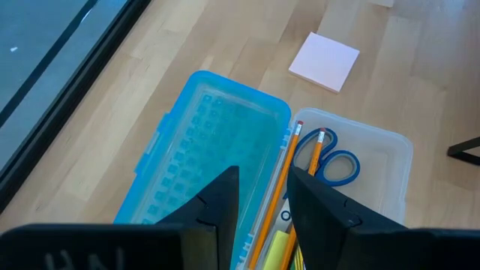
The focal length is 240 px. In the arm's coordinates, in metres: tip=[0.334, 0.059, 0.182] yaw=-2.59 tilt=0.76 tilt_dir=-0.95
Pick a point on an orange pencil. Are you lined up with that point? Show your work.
Orange pencil: pixel (264, 229)
Going straight down, the gripper lands at: (261, 218)
Error right in the image ≈ 0.002 m
Error up in the image ≈ -0.012 m
Image right, in the arm's axes = (cos(yaw), sin(yaw)) = (cos(-2.59), sin(-2.59)) = (-0.852, -0.524)
Image up, in the arm's axes = (-sin(yaw), cos(yaw)) = (0.524, -0.852)
Move = error right * image right + error up * image up = 0.002 * (-0.852, -0.524) + (-0.012) * (0.524, -0.852) = (-0.008, 0.009) m
New position = tip + move = (0.334, 0.059) + (-0.008, 0.009) = (0.326, 0.068) m
Distance to move = sqrt((-0.008)^2 + 0.009^2) = 0.012 m
Lined up (within 0.02 m)? 0.012 < 0.02, so yes
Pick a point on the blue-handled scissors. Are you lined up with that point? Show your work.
Blue-handled scissors: pixel (327, 158)
Going straight down, the gripper lands at: (261, 218)
Error right in the image ≈ 0.081 m
Error up in the image ≈ 0.068 m
Image right, in the arm's axes = (cos(yaw), sin(yaw)) = (cos(-2.59), sin(-2.59)) = (-0.852, -0.524)
Image up, in the arm's axes = (-sin(yaw), cos(yaw)) = (0.524, -0.852)
Move = error right * image right + error up * image up = 0.081 * (-0.852, -0.524) + 0.068 * (0.524, -0.852) = (-0.033, -0.100) m
New position = tip + move = (0.334, 0.059) + (-0.033, -0.100) = (0.301, -0.041) m
Distance to move = sqrt((-0.033)^2 + (-0.100)^2) = 0.105 m
Lined up (within 0.02 m)? 0.105 >= 0.02, so no
